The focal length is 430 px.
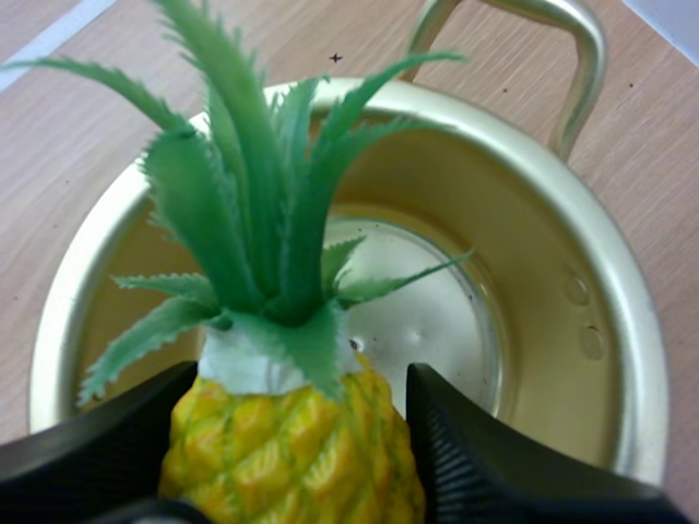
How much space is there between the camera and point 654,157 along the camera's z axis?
0.603 feet

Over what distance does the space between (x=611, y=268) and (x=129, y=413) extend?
114 millimetres

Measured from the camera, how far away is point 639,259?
0.178 meters

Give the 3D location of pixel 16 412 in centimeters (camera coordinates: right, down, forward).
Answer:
(-14.5, 6.3, 18.2)

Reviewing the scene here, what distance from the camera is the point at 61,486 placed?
66mm

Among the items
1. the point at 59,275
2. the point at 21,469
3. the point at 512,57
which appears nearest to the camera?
the point at 21,469

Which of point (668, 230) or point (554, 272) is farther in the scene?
point (668, 230)

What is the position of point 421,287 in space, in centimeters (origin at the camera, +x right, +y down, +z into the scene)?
(2.9, 0.9, 17.8)

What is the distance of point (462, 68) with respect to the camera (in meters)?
0.195

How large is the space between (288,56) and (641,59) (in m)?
0.161

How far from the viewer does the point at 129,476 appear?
0.083 m

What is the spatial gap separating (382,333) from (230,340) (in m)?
0.097

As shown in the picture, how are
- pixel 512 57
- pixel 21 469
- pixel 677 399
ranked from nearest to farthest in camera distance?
pixel 21 469 < pixel 677 399 < pixel 512 57

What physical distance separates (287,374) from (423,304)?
0.104m

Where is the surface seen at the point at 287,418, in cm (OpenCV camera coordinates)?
(-1.2, 2.8, 7.7)

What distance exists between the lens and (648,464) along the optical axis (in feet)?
0.323

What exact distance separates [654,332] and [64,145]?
0.242 m

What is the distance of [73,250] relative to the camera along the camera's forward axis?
0.377 feet

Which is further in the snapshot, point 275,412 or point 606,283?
point 606,283

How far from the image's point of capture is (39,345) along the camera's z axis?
11.2cm

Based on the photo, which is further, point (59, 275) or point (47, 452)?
point (59, 275)

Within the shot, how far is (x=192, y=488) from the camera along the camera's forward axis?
77 millimetres
